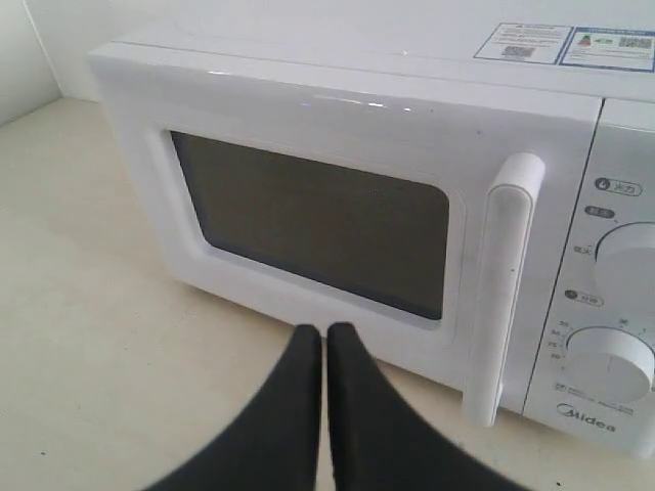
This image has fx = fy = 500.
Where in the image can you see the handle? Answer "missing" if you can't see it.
(507, 287)
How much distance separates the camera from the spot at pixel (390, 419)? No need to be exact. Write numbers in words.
eight centimetres
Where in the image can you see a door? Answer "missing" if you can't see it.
(308, 226)
